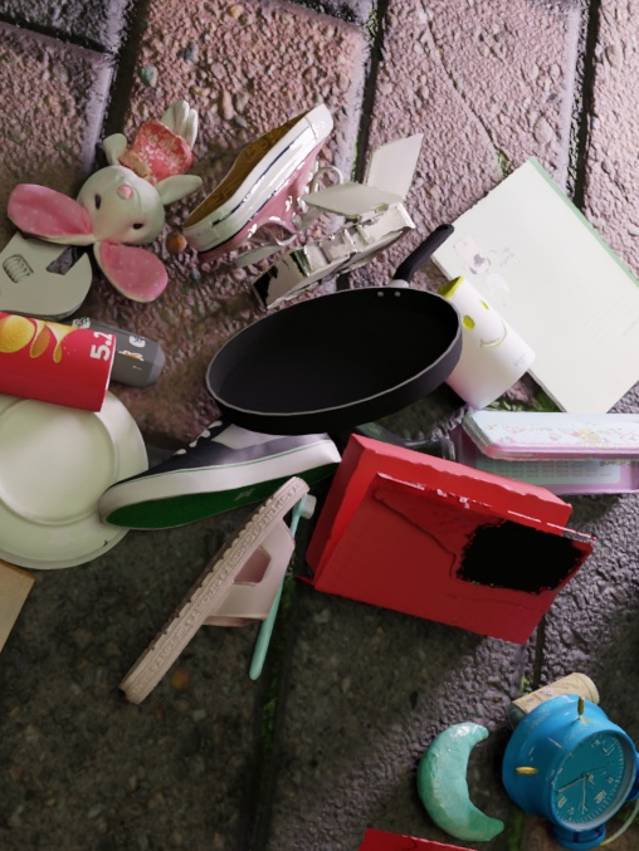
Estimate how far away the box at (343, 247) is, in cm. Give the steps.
Edges: (421, 134), (262, 309)
Actual size parallel to the image plane ≈ 21.3 cm
Size in pixels = √((421 − 262)² + (309 − 134)²) = 236 px
Focal length ≈ 1150 px
Distance = focal length × actual size ÷ size in pixels = 1150 × 21.3 ÷ 236 = 103.8 cm
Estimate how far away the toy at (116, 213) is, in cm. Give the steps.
Edges: (145, 121), (144, 302)
Actual size parallel to the image plane ≈ 16.5 cm
Size in pixels = √((145 − 144)² + (302 − 121)²) = 181 px
Distance = focal length × actual size ÷ size in pixels = 1150 × 16.5 ÷ 181 = 104.8 cm
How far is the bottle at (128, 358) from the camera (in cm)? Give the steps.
Edges: (65, 322), (165, 358)
Actual size parallel to the image plane ≈ 9.5 cm
Size in pixels = √((165 − 65)² + (358 − 322)²) = 106 px
Distance = focal length × actual size ÷ size in pixels = 1150 × 9.5 ÷ 106 = 103.1 cm
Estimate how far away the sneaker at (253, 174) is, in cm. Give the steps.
Edges: (329, 109), (204, 260)
Actual size parallel to the image plane ≈ 18.3 cm
Size in pixels = √((329 − 204)² + (260 − 109)²) = 196 px
Distance = focal length × actual size ÷ size in pixels = 1150 × 18.3 ÷ 196 = 107.4 cm
